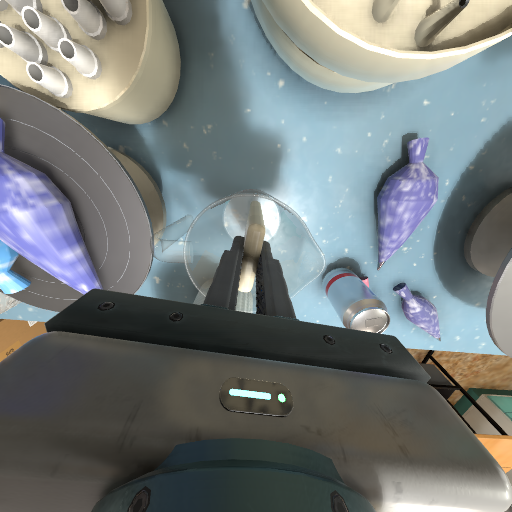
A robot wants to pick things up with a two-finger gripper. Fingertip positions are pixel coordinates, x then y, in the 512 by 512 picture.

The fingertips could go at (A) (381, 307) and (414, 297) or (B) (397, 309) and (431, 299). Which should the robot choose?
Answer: B

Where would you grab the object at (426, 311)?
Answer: [[400, 322], [437, 301]]

